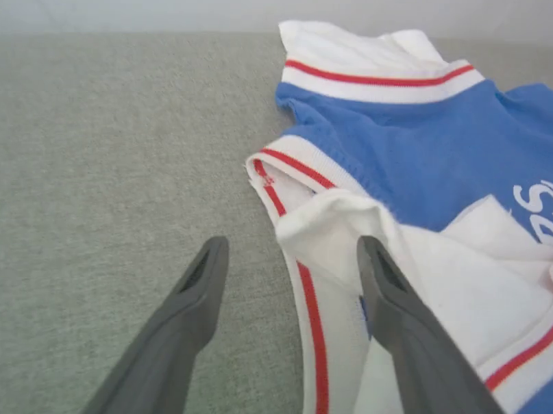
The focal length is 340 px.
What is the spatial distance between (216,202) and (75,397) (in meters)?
0.087

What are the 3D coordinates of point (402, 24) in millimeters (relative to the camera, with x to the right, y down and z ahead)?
(173, -254, 445)

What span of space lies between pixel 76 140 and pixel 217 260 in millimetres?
129

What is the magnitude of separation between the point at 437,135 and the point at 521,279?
10.0 cm

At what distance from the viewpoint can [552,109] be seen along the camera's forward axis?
0.221 metres

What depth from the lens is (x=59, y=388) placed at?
114mm

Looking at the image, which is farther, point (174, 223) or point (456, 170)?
point (456, 170)

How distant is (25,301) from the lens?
128mm

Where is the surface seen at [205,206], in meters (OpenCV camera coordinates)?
(-0.032, 0.000, 0.159)

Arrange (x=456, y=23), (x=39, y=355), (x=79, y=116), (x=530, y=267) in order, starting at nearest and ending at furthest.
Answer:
(x=39, y=355) → (x=530, y=267) → (x=79, y=116) → (x=456, y=23)

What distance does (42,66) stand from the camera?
211 millimetres

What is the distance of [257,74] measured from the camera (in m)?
0.225

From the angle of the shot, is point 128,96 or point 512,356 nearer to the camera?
point 512,356

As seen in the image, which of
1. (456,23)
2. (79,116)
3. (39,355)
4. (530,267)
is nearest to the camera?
(39,355)

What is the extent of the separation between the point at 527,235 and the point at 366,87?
0.413ft

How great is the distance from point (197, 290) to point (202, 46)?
21.0 centimetres

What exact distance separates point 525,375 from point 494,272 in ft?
0.132

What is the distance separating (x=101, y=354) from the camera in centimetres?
12.1

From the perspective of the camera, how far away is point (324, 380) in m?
0.121

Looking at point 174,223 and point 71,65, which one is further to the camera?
point 71,65

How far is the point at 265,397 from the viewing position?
11.9cm

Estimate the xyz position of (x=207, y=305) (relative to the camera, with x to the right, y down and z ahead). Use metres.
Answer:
(-0.016, 0.023, 0.081)

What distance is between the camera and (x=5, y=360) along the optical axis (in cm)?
11.7
